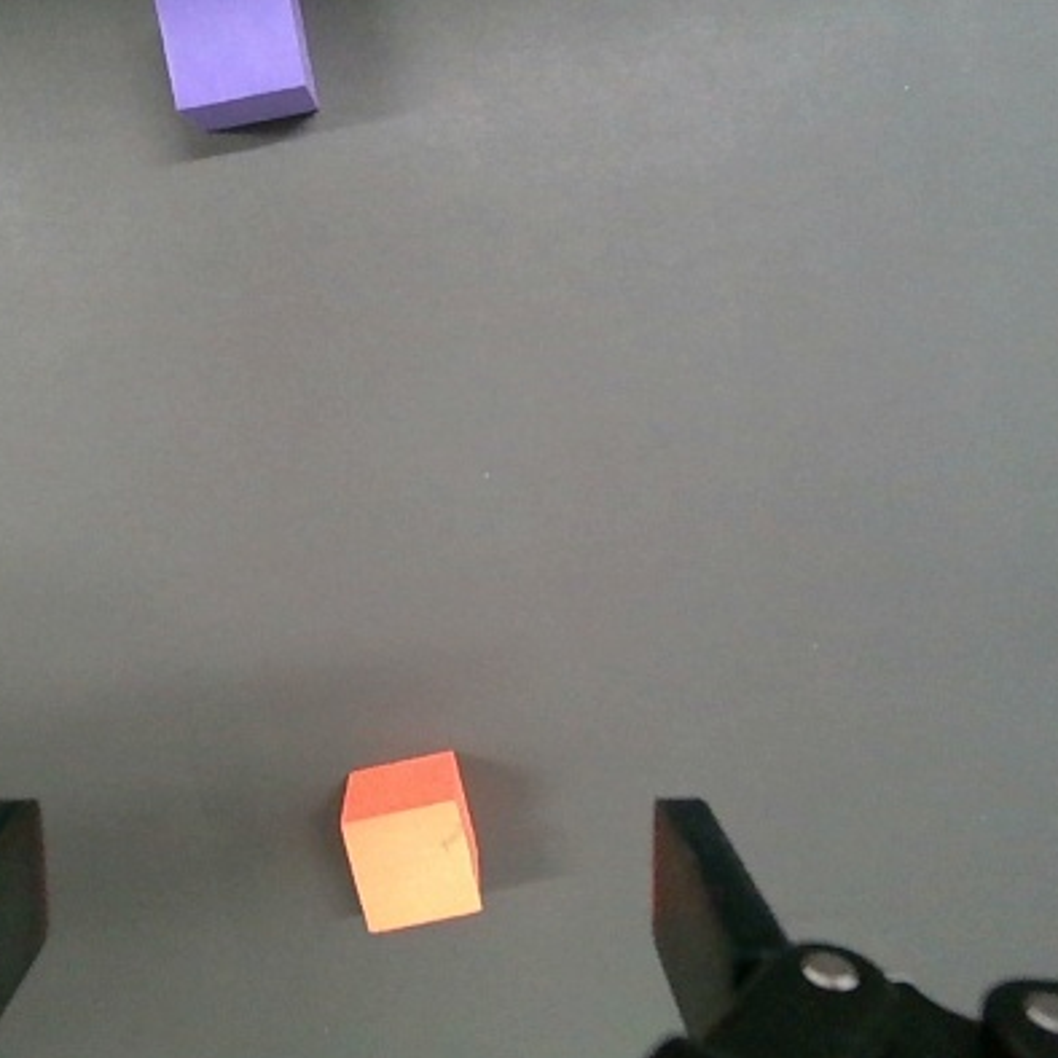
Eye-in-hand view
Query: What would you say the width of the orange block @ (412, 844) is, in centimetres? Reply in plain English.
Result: The physical width of the orange block @ (412, 844) comes out to 6.6 centimetres.
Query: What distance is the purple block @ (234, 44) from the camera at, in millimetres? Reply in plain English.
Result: The z-distance from the camera to the purple block @ (234, 44) is 476 millimetres.
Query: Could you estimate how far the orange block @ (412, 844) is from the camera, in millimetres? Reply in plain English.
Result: The range from the camera to the orange block @ (412, 844) is 534 millimetres.
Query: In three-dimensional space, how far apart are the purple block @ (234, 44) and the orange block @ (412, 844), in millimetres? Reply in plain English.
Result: The straight-line distance between the purple block @ (234, 44) and the orange block @ (412, 844) is 402 millimetres.
